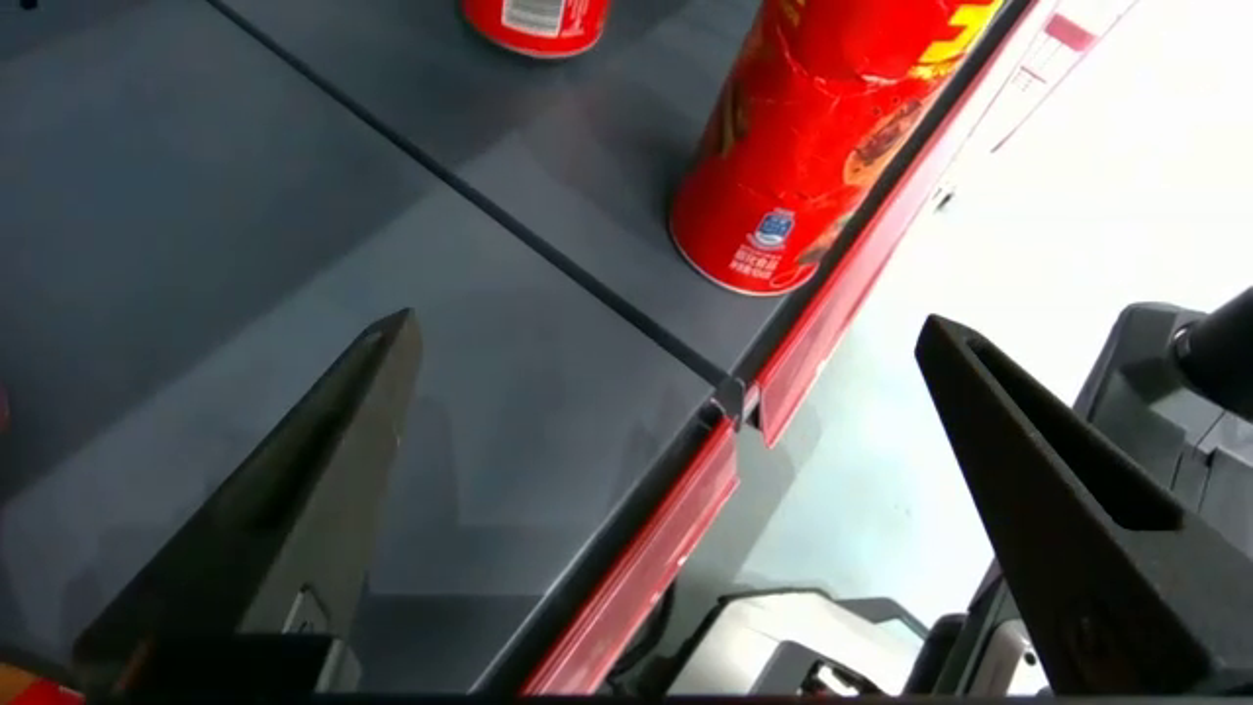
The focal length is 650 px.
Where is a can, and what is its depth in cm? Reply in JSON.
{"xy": [846, 65], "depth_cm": 18.1}
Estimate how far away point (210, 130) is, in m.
0.255
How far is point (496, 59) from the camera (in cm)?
30.3
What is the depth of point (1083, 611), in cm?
8.3
